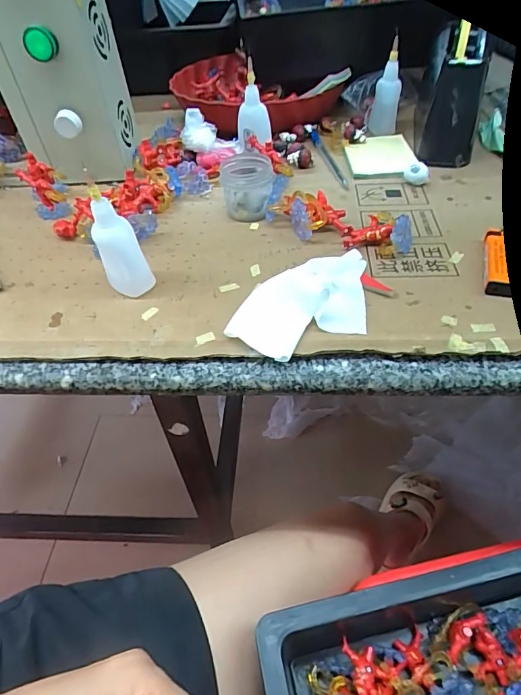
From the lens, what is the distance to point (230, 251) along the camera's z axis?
1.298ft

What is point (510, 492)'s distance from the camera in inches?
36.69

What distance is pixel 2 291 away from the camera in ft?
1.243

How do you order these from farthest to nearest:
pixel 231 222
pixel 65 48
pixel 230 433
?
pixel 230 433
pixel 65 48
pixel 231 222

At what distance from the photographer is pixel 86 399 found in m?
1.203

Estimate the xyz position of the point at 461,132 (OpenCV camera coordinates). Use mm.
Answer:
(221, -237, 471)

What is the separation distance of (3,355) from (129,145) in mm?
330

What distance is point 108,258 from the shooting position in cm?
34.1

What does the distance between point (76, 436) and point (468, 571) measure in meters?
1.056

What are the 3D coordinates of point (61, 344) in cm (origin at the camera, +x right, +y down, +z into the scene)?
(-15.3, -0.2, 32.7)

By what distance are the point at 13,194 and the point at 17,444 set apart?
0.883 metres

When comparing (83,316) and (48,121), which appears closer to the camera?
(83,316)

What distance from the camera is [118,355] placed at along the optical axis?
12.51 inches

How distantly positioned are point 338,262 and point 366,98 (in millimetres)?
385

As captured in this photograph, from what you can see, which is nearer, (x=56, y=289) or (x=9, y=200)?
(x=56, y=289)

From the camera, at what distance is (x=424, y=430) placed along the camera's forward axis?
108.0 centimetres

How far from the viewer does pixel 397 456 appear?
1046mm

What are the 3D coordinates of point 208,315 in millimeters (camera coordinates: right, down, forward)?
(-40, -25, 332)

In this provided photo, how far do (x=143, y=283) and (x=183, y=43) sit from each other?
59.5 centimetres

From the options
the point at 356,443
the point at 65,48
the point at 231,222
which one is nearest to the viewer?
the point at 231,222

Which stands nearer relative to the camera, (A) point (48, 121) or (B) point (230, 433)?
(A) point (48, 121)

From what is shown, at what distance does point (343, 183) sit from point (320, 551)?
1.295 ft

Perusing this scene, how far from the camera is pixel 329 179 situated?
0.490 m
